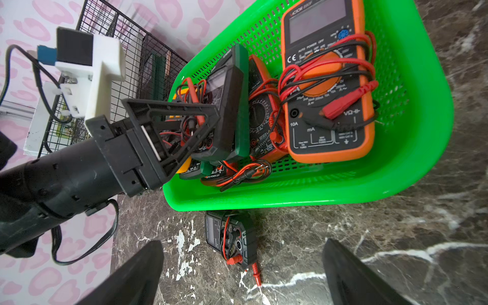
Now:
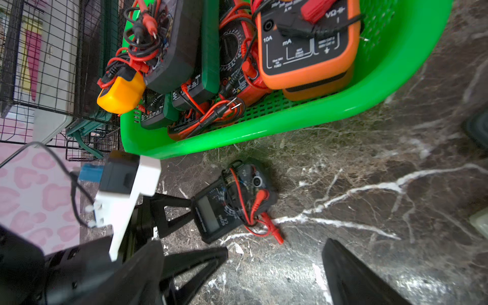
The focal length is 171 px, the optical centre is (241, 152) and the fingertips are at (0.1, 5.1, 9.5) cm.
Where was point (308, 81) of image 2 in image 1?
[330, 161]
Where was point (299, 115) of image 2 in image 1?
[324, 194]
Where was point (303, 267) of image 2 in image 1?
out of view
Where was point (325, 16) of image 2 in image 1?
[343, 113]
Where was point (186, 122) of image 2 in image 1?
[217, 172]
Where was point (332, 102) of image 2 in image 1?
[355, 186]
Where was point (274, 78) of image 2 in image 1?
[300, 156]
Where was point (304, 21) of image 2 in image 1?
[325, 118]
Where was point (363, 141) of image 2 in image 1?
[388, 205]
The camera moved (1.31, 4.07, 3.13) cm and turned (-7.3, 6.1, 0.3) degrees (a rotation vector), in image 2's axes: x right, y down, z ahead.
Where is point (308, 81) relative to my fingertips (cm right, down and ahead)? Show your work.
Match in image 1: (330, 161)
Lens distortion: small, but non-square pixels can throw off triangulation
Depth ~ 14.0 cm
Right of the camera ~ 5.5 cm
Down from the camera ~ -5.5 cm
From the fingertips = (right, down, depth) - fingertips = (5.5, -5.5, 14.0) - (0.1, 5.1, 9.5) = (5.4, -10.6, 4.5) cm
Would closing now pinch that exact spot? no
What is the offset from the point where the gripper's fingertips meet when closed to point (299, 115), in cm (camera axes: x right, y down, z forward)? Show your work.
Match in image 1: (324, 194)
Lens distortion: small, but non-square pixels can throw off triangulation
Depth ~ 13.0 cm
Right of the camera = (x - centre x) * depth / focal length = (299 - 241) * 13.0 / 171 = 4.4 cm
Down from the camera = (y - centre y) * depth / focal length = (115 - 152) * 13.0 / 171 = -2.8 cm
From the fingertips = (right, down, depth) - fingertips = (4.4, -2.8, 13.0) - (0.1, 5.1, 9.5) = (4.3, -7.9, 3.5) cm
Would closing now pinch that exact spot? no
